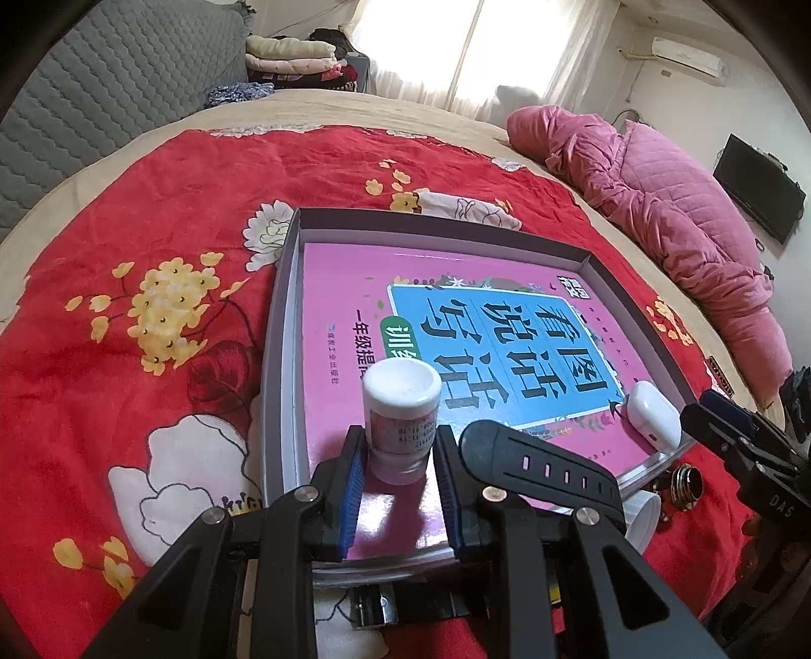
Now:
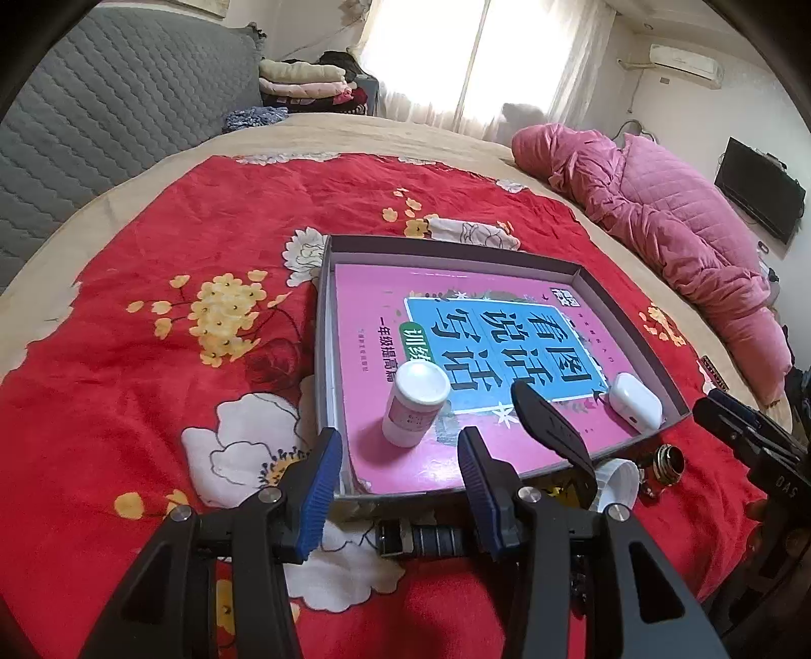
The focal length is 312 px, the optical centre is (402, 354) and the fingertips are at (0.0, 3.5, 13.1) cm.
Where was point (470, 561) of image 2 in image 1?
[466, 623]
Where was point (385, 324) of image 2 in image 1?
[362, 319]
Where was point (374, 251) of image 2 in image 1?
[354, 227]
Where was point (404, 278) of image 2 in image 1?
[388, 261]
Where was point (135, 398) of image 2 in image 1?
[68, 422]
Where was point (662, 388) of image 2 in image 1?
[680, 397]
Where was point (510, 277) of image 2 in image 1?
[513, 261]
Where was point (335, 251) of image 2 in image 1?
[305, 227]
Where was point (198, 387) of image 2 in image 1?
[132, 406]
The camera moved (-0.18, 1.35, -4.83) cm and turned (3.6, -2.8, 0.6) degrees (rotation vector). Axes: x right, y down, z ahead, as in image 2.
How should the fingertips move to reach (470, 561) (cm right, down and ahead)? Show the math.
Same point in image 1: (466, 623)
Lens distortion: too large to triangulate
Estimated depth ~ 13.1 cm
Right of the camera ~ 3.5 cm
Down from the camera ~ 10.6 cm
Offset = (right, down, depth) - fingertips = (3.5, 10.6, 13.1) - (0.0, 3.5, 13.1) = (3.5, 7.1, 0.0) cm
Is that point where the fingertips would close? no
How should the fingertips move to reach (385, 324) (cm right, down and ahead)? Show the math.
Same point in image 1: (362, 319)
Lens distortion: small
Corrected for the turn = (362, 319) rotated by (-3.6, 2.8, -0.6) degrees = (377, 339)
Shift in y = 339 - 324 = 15 px
Pixels from centre = 339 - 354 = -15 px
Depth = (focal length * move down - pixels from centre * move ahead) / shift = (312 * 1.35 - (-15) * (-4.83)) / 15 = (421.2 - 72.45) / 15 = 348.75 / 15 = 23.2 cm
Right of the camera = (x - centre x) * depth / focal length = (385 - 402) * 23.2 / 312 = -1.3 cm
Down from the camera = (y - centre y) * depth / focal length = (324 - 354) * 23.2 / 312 = -2.2 cm
Offset = (right, down, depth) - fingertips = (-1.3, -2.2, 23.2) - (0.0, 3.5, 13.1) = (-1.3, -5.7, 10.1) cm
Is that point where the fingertips would close? no
